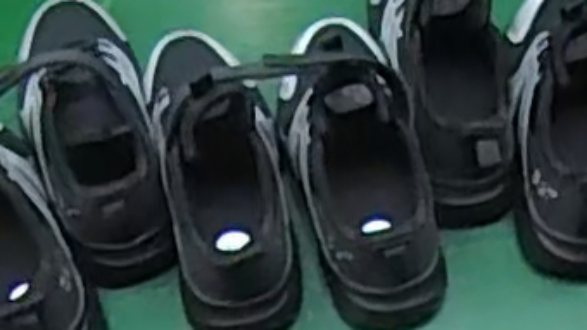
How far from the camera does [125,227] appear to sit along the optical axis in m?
0.696

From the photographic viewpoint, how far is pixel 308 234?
0.697 meters

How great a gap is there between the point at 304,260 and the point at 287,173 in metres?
0.059

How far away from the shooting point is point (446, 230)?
705 mm

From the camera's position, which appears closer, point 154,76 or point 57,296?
point 57,296

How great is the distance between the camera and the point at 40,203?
68.3 cm

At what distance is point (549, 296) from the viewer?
68.3 centimetres

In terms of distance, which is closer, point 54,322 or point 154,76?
point 54,322

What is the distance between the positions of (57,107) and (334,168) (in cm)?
17.3

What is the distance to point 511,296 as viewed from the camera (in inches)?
26.83

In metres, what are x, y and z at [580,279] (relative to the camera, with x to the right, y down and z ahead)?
(0.181, 0.072, 0.688)

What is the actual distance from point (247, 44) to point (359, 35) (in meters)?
0.185

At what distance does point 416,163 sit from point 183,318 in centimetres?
17.6

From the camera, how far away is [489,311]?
0.674 meters

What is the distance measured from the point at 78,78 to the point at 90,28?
0.070 meters

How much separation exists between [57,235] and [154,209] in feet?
0.203

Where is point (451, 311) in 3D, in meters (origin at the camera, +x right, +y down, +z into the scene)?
(0.097, 0.090, 0.673)

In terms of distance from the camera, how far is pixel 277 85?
75.2 centimetres

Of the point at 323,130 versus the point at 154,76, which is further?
the point at 154,76

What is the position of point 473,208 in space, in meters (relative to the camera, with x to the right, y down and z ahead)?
(0.115, 0.028, 0.698)

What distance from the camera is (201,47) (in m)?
0.738
